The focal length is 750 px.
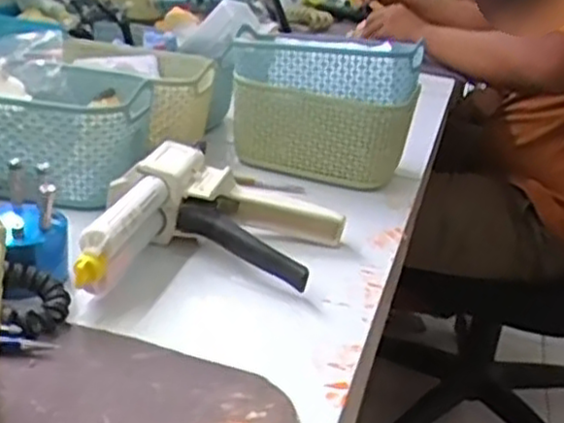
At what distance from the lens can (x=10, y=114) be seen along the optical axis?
1.766ft

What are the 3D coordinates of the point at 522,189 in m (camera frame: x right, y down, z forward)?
(0.415, -0.038, 1.292)

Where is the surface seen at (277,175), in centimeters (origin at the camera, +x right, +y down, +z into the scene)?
(-0.4, -3.3, 68.7)

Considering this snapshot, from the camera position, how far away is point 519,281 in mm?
1262

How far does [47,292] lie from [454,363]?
1.366m

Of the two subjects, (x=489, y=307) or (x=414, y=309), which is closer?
(x=489, y=307)

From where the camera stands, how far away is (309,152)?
2.182 feet

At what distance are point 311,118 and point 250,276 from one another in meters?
0.201

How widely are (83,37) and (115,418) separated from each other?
1.615ft

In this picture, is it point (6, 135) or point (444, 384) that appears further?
point (444, 384)

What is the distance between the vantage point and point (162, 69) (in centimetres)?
73.8

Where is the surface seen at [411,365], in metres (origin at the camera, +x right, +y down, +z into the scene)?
(0.288, 0.343, 1.671)

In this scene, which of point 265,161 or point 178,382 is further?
point 265,161

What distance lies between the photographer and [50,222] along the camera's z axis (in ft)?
1.520

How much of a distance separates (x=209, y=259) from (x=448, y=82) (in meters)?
0.707

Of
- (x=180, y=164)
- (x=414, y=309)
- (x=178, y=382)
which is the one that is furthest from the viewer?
(x=414, y=309)

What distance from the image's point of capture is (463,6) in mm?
1679

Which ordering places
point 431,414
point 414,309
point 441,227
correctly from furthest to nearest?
1. point 414,309
2. point 431,414
3. point 441,227

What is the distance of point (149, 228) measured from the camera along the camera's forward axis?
520mm

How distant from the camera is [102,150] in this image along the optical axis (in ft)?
1.800

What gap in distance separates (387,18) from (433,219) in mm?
380

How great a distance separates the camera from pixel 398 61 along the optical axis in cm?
63.5

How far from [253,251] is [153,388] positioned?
141mm
